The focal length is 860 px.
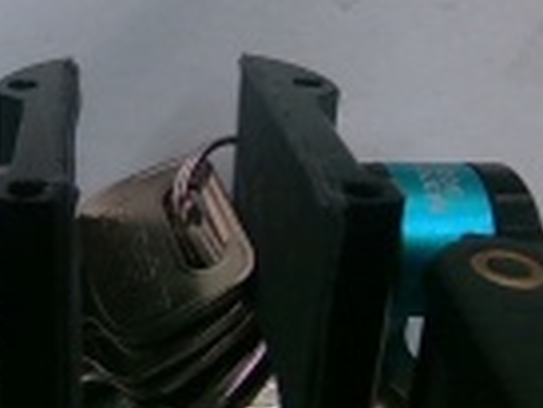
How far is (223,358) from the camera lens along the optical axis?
96mm

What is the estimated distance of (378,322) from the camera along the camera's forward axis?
0.08 m

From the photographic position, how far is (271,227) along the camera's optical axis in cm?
9.1

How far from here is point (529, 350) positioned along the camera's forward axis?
0.07m

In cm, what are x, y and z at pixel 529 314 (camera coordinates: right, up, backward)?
(1.9, -0.8, -7.2)

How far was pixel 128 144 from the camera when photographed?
0.12 m

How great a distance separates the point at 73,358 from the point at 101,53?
0.06 meters

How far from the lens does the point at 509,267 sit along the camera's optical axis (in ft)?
0.26

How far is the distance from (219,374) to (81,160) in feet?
0.12

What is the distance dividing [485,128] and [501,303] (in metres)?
0.06

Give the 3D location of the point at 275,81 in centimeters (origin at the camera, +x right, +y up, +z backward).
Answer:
(0.0, 1.4, -9.6)

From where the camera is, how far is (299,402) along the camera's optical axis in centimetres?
8.4

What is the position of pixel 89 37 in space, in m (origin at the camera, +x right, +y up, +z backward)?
(-0.026, 0.024, -0.121)

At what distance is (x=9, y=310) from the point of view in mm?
75

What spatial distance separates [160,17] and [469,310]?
0.229 feet

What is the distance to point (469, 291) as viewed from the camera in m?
0.07
